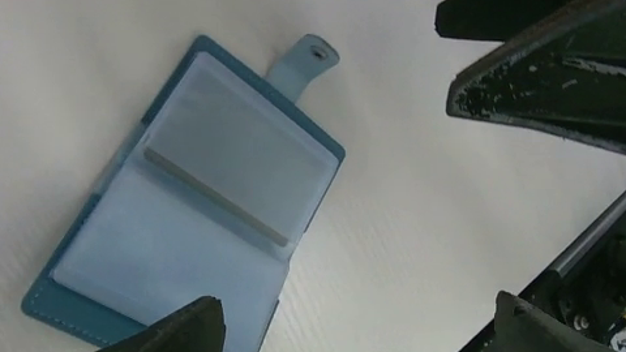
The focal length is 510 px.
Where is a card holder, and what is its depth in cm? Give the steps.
Position in the image: (204, 207)
Edge pixels: (110, 173), (291, 252)
Span in pixels = √((291 - 110)² + (252 - 173)²) = 197 px
True span ≈ 9.6 cm
Depth = focal length · true span / span in pixels = 510 · 9.6 / 197 = 24.9 cm
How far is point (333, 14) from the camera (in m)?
0.306
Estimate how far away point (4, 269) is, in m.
0.211
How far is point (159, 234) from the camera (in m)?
0.237
